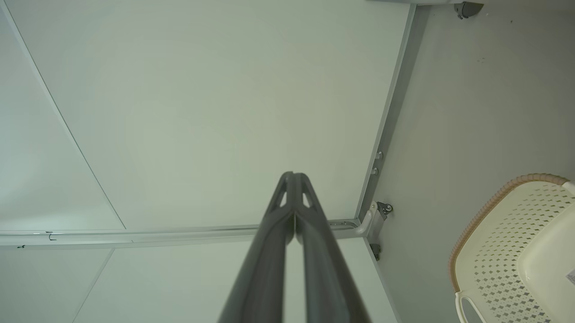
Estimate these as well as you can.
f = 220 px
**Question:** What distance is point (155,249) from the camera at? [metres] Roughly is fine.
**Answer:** 0.97 metres

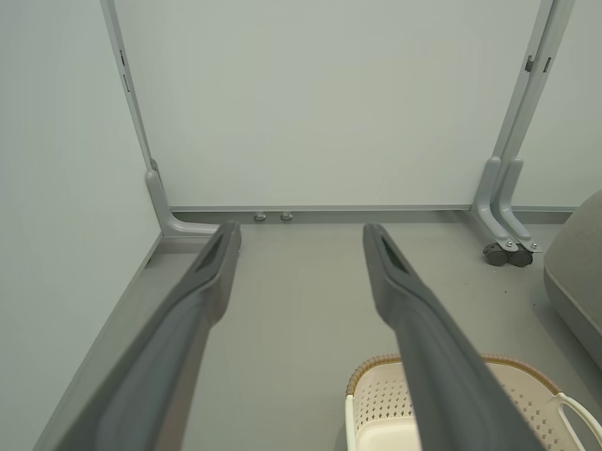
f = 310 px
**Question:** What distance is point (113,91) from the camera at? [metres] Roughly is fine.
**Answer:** 0.58 metres

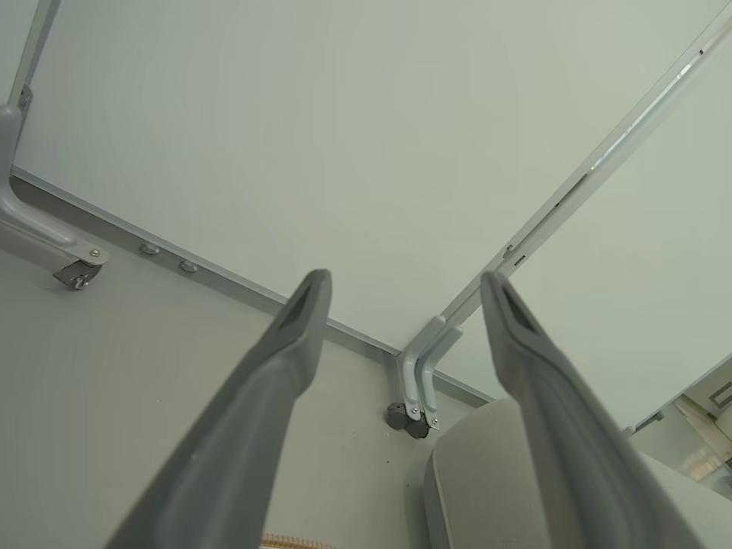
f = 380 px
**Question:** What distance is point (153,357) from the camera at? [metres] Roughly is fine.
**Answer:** 0.69 metres

